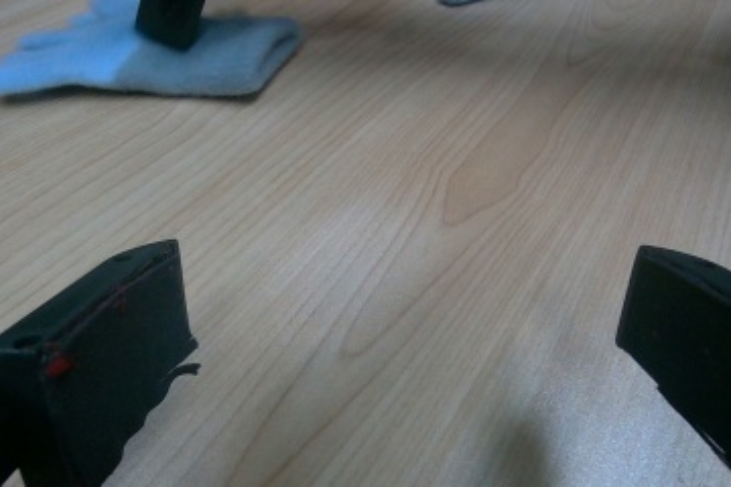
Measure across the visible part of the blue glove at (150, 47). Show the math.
Actual span ≈ 13.6 cm
Edge pixels: (19, 47), (297, 47)
Apparent span = 297 - 19 = 278 px
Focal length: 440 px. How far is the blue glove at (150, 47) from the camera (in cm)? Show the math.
Distance = focal length * actual span / apparent span = 440 * 13.6 / 278 = 21.5 cm
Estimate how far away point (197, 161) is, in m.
0.17
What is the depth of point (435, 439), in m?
0.11
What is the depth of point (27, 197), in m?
0.16
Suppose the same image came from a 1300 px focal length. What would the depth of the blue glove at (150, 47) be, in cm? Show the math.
Distance = focal length * actual span / apparent span = 1300 * 13.6 / 278 = 63.6 cm
